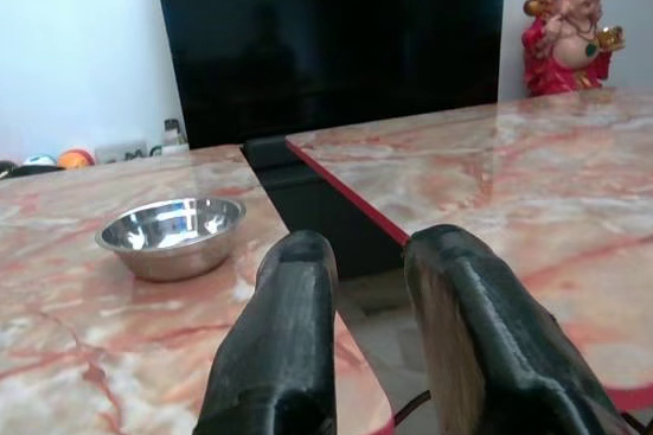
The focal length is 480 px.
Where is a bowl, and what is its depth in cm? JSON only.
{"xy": [172, 234], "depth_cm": 47.8}
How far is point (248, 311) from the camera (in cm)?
7.3
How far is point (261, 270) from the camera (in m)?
0.091
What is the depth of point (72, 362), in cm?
31.5
